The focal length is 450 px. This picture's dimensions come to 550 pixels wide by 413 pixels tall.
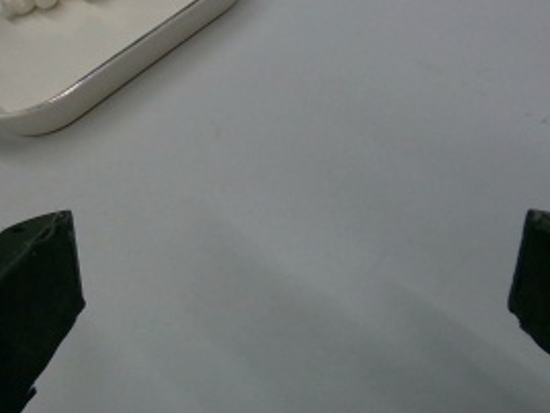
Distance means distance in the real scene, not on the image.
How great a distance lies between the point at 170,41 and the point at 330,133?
0.086 m

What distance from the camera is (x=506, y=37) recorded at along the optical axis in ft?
0.609

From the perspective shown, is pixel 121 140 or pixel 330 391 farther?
pixel 121 140

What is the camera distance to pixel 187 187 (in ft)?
0.511

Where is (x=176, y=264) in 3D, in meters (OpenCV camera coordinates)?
(-0.031, 0.018, 0.139)

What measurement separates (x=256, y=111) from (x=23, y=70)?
11.5cm

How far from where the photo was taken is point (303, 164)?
157mm

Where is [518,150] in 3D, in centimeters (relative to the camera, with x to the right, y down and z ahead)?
(8.2, -1.9, 15.3)

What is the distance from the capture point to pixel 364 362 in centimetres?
11.8

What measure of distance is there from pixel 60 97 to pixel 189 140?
0.167 ft

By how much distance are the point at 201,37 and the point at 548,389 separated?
184 millimetres

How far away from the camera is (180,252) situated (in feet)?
0.463

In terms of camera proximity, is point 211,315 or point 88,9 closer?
point 211,315

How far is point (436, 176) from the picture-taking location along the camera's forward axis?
0.149m

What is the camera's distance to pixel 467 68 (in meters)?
0.177

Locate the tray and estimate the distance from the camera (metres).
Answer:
(127, 62), 0.179 metres

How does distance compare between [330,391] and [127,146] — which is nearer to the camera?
[330,391]

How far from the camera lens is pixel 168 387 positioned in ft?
0.389
